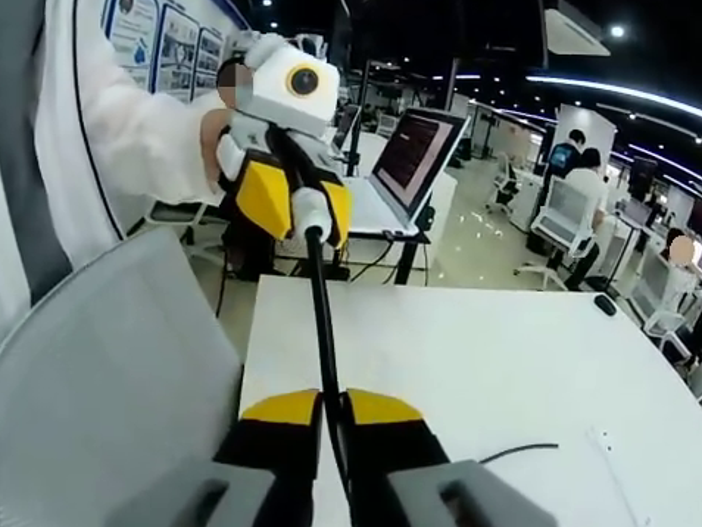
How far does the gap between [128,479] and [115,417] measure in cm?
5.9

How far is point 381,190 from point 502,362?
481 millimetres

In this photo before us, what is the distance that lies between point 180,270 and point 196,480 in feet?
1.034

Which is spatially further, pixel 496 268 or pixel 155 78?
pixel 496 268

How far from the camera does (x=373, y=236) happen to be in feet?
1.868

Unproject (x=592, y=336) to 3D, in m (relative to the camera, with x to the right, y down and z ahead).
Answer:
(0.648, 0.200, 0.628)

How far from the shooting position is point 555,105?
424.0 centimetres

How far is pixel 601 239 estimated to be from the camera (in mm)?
2202

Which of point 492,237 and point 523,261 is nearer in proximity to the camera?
point 523,261

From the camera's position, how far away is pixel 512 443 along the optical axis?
1.170ft

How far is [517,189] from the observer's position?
3.883 meters

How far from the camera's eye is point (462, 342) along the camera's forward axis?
0.553 meters

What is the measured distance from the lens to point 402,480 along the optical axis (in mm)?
57

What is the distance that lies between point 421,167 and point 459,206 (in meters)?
3.906

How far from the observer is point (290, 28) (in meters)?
3.390

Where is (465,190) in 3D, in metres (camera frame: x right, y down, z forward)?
(1.954, -1.220, 4.904)

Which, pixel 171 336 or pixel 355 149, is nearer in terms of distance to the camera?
pixel 171 336

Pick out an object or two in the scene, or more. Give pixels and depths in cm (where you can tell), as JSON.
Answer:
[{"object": "gland", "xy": [306, 214], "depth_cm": 14.7}, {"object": "cable", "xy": [323, 317]}]
